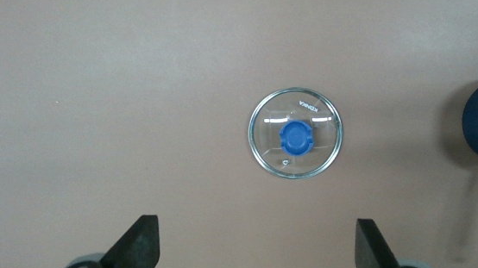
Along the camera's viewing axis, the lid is 57 centimeters out.
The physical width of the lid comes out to 17 centimeters.
